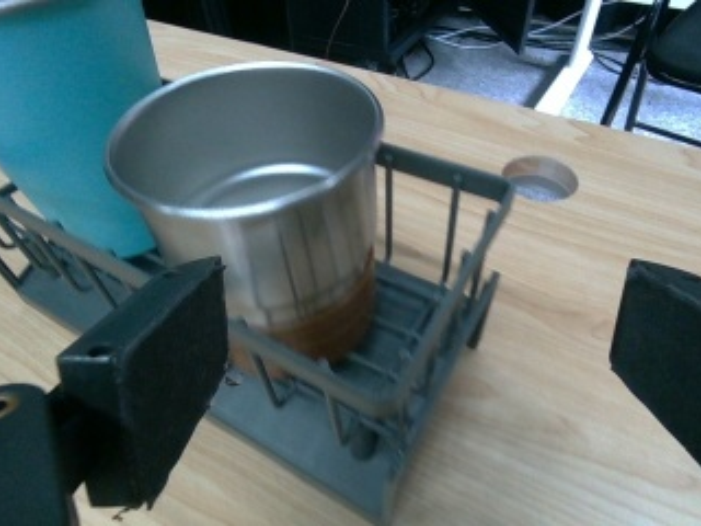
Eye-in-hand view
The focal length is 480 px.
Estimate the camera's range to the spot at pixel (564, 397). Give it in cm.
21.0 cm
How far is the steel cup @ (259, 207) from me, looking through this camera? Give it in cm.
11.3 cm
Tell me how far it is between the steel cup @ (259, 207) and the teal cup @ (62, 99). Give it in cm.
9.5 cm
